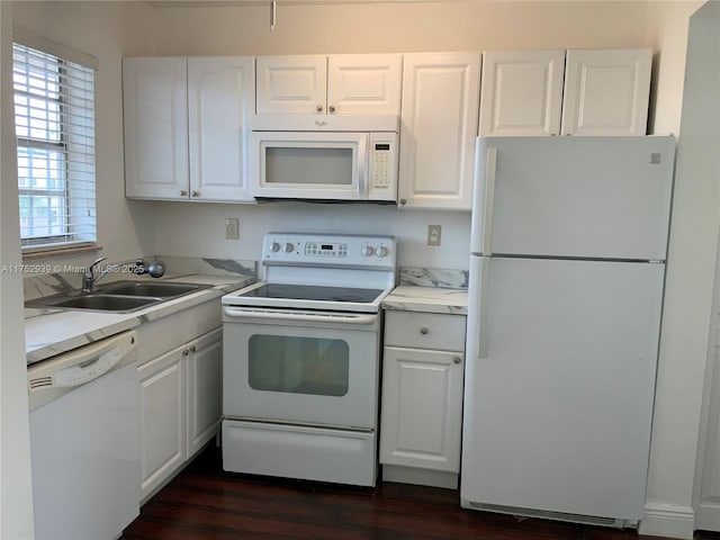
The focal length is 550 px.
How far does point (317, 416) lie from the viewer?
2.50 m

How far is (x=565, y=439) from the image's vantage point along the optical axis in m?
2.24

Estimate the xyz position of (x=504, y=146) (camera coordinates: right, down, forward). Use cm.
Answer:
(56, -48, 213)

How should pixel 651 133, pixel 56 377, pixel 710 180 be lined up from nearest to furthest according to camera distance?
pixel 56 377 → pixel 710 180 → pixel 651 133

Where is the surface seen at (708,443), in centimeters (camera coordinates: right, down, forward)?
(143, 71, 225)

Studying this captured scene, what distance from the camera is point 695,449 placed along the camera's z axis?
7.25ft

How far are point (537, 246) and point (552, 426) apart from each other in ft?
2.44

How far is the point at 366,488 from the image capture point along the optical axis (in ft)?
8.37

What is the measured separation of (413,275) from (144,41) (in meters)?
1.94

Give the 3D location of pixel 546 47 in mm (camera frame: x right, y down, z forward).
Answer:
(933, -1113, 2748)

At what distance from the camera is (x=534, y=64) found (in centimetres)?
252

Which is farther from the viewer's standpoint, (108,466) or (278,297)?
(278,297)

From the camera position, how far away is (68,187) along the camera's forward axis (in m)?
2.53

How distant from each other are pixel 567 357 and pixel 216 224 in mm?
2019

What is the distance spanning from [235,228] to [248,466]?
1305 millimetres

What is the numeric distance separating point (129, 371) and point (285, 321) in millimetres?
706

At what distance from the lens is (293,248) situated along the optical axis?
2953 millimetres

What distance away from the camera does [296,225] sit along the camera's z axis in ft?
10.1

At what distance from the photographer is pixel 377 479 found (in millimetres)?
2629

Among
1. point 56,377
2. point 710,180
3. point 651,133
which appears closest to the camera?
point 56,377

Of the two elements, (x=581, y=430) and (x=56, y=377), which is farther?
(x=581, y=430)

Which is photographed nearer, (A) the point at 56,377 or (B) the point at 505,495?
(A) the point at 56,377

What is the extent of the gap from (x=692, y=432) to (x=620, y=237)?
85 cm
